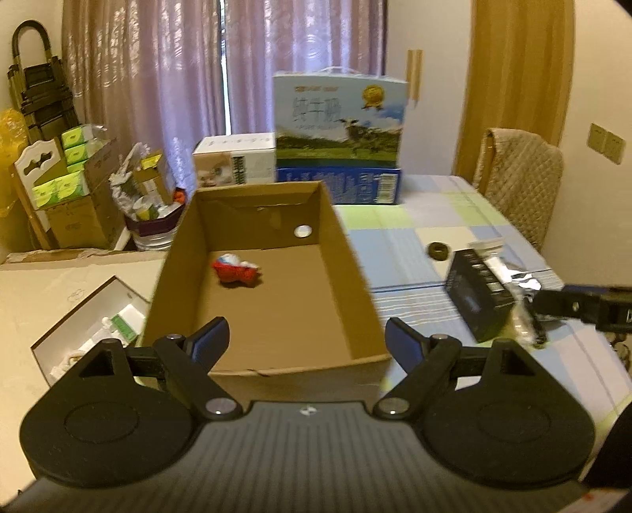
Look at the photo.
In this photo, with respect to the quilted beige cover near (527, 168), does the white box near (244, 157) appear left or right?
left
Does the white box near (244, 157) lie closer to the camera than the cardboard box near (306, 332), or farther from it?
farther
Which horizontal direction in the frame leads the quilted beige cover near (527, 168) to the red toy near (229, 268)?
left
The red toy near (229, 268) doesn't move, so does the quilted beige cover near (527, 168) have to travel farther from the camera or closer to the camera to get to it?
closer
Image-space vertical direction needed to move the red toy near (229, 268) onto the quilted beige cover near (527, 168): up or down?
up
